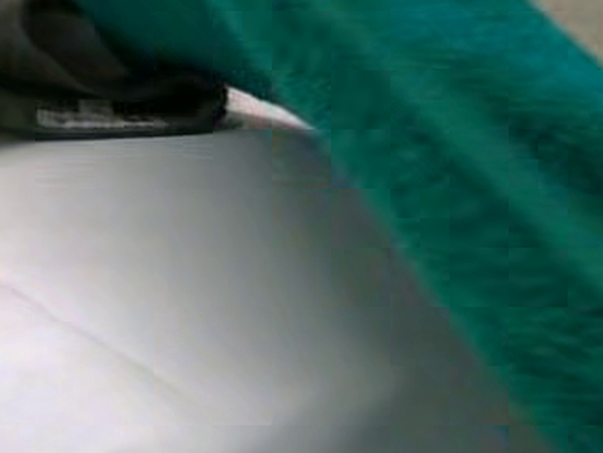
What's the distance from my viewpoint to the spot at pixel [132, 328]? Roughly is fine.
It's about 9 inches away.

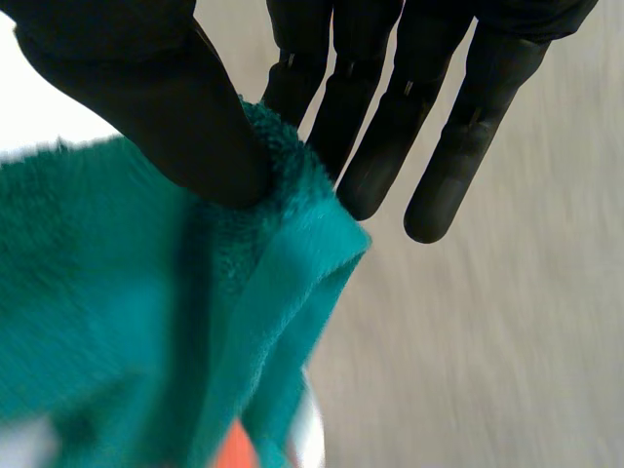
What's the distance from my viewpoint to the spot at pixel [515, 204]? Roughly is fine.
It's about 21 inches away.

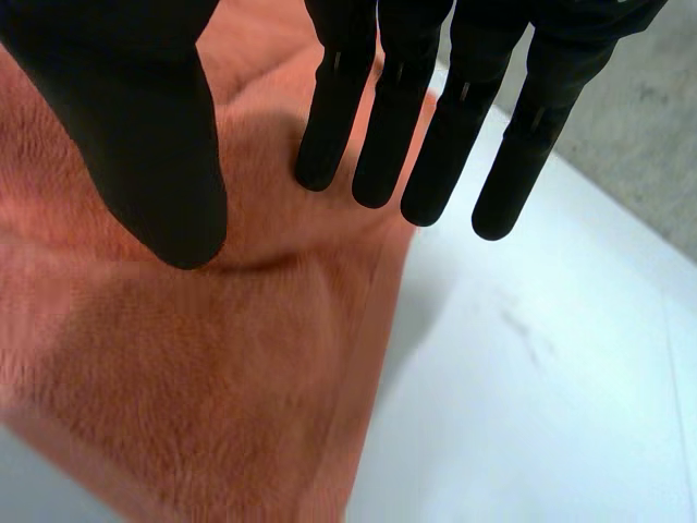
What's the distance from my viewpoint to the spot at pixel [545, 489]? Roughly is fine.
It's about 6 inches away.

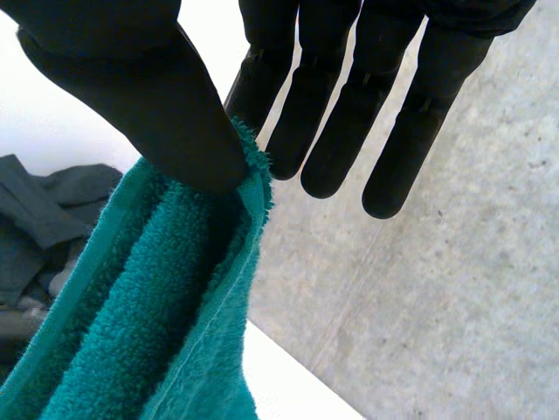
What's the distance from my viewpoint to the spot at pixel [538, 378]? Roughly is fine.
It's about 22 inches away.

